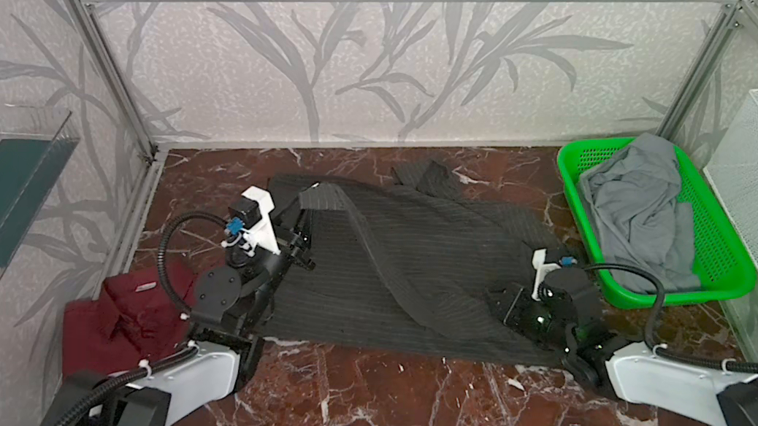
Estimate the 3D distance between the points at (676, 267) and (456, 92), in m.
0.560
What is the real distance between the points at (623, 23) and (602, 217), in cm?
38.5
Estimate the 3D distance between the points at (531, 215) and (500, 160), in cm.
17.8
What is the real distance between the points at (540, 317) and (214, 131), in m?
0.850
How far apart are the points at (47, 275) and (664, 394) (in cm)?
95.7
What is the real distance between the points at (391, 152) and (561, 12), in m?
0.464
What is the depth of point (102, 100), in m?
1.110
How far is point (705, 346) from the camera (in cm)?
94.2
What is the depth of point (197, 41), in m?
1.081
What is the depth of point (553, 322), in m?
0.740
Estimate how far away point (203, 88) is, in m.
1.169
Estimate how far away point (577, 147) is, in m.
1.119
